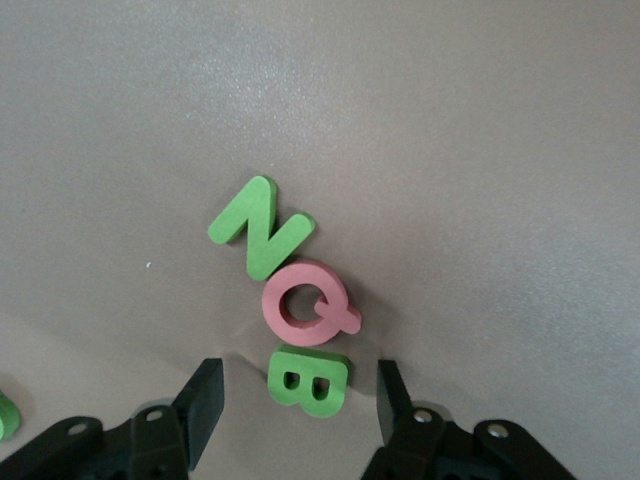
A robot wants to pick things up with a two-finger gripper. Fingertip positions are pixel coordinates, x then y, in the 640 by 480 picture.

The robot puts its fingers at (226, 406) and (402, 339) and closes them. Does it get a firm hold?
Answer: Yes

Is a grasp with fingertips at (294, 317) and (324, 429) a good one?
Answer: No

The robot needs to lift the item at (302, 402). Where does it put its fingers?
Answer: [[250, 367], [371, 381]]

